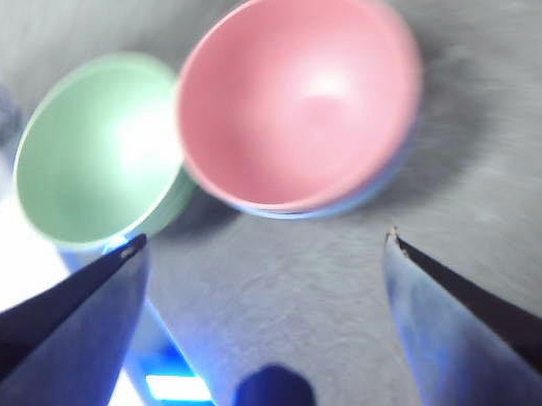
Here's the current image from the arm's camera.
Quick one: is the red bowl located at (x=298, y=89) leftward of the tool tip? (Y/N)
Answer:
N
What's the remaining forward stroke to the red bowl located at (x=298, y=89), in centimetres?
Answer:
Approximately 23.3 centimetres
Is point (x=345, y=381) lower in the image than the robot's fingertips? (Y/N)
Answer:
Y
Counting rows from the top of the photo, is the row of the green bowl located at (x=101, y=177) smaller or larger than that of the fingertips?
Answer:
Smaller
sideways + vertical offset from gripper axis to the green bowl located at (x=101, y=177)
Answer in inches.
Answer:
5.6 inches left and 3.5 inches down
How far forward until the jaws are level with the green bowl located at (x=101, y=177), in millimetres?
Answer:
Approximately 251 millimetres
